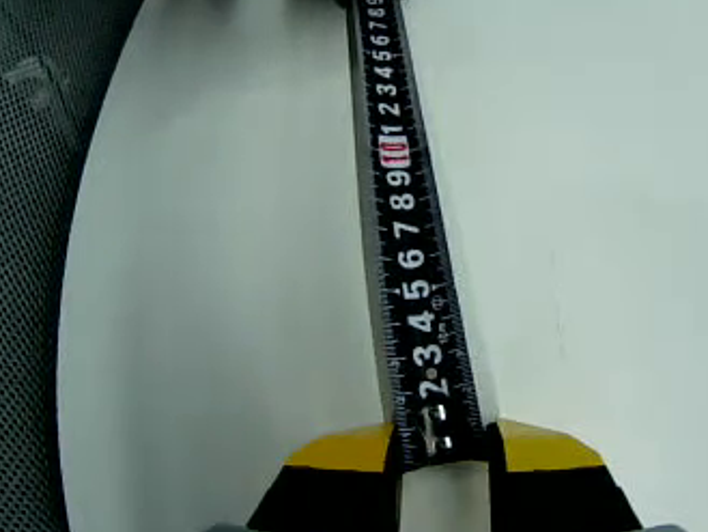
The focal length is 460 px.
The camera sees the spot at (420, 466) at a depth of 11.3 cm.
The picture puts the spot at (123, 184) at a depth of 18.9 cm.
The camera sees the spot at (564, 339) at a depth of 13.2 cm.
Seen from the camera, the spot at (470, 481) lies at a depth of 12.3 cm.
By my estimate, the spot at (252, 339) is 15.3 cm from the camera.
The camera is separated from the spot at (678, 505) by 10.4 cm.
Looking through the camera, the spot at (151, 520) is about 13.8 cm away.
